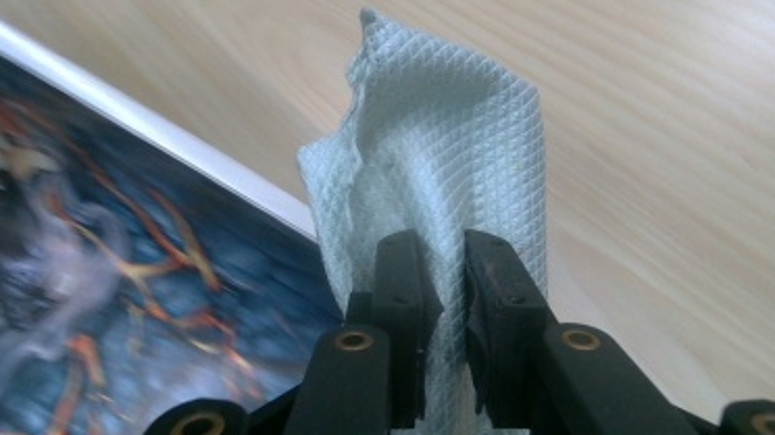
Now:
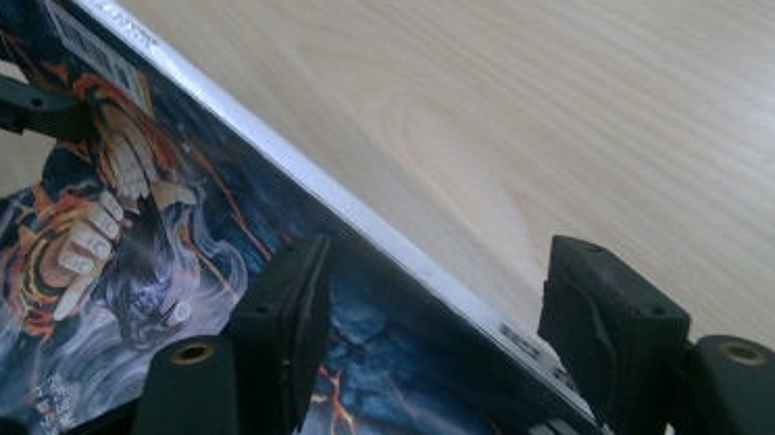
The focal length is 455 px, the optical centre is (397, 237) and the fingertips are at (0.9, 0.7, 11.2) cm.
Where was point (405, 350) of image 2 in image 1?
[291, 288]
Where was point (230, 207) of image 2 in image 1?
[85, 166]
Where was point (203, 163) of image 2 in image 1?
[42, 123]
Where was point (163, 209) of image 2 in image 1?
[25, 179]
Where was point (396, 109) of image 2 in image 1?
[285, 29]
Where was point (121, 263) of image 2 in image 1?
out of view
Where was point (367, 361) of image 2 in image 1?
[255, 304]
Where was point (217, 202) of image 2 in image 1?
[74, 163]
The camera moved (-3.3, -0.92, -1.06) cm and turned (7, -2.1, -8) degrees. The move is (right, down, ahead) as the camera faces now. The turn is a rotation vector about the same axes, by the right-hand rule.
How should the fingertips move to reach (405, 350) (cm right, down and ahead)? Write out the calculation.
Same point in image 1: (291, 288)
Lens distortion: small
Corrected for the turn = (291, 288) rotated by (-7, 2.1, 8) degrees = (297, 330)
Disparity in x = 297 − 405 = -108 px
Pixels from centre = 297 − 397 = -100 px
Depth = (focal length × move right − pixels from centre × move ahead) ÷ disparity = (455 × (-3.3) − (-100) × (-1.06)) ÷ (-108) = (-1501.5 − 106) ÷ (-108) = -1607.5 ÷ (-108) = 14.9 cm
Right of the camera = (x − centre x) × depth ÷ focal length = (405 − 397) × 14.9 ÷ 455 = 0.3 cm
Down from the camera = (y − centre y) × depth ÷ focal length = (350 − 237) × 14.9 ÷ 455 = 3.7 cm
Offset = (right, down, depth) − fingertips = (0.3, 3.7, 14.9) − (0.9, 0.7, 11.2) = (-0.6, 3.0, 3.7) cm
Between the fingers? no
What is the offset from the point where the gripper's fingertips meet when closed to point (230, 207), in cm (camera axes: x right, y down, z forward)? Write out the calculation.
Same point in image 1: (85, 166)
Lens distortion: small
Corrected for the turn = (85, 166) rotated by (-7, 2.1, 8) degrees = (122, 183)
Disparity in x = 122 − 230 = -108 px
Pixels from centre = 122 − 397 = -275 px
Depth = (focal length × move right − pixels from centre × move ahead) ÷ disparity = (455 × (-3.3) − (-275) × (-1.06)) ÷ (-108) = (-1501.5 − 291.5) ÷ (-108) = -1793 ÷ (-108) = 16.6 cm
Right of the camera = (x − centre x) × depth ÷ focal length = (230 − 397) × 16.6 ÷ 455 = -6.1 cm
Down from the camera = (y − centre y) × depth ÷ focal length = (207 − 237) × 16.6 ÷ 455 = -1.1 cm
Offset = (right, down, depth) − fingertips = (-6.1, -1.1, 16.6) − (0.9, 0.7, 11.2) = (-7.0, -1.8, 5.4) cm
Between the fingers? no
